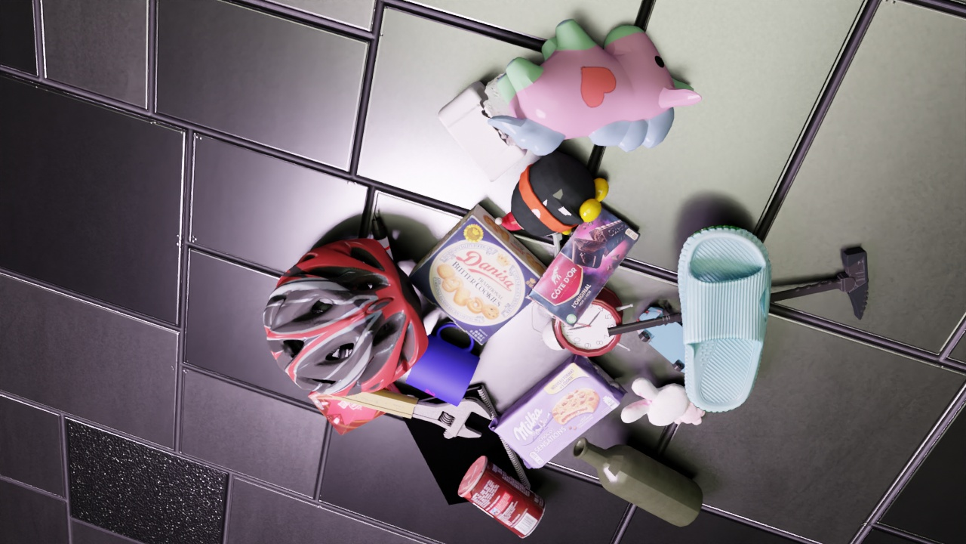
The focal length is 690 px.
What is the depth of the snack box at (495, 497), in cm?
107.9
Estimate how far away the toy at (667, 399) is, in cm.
98.4
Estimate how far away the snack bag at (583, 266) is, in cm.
89.9
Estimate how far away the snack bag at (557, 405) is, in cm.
101.6
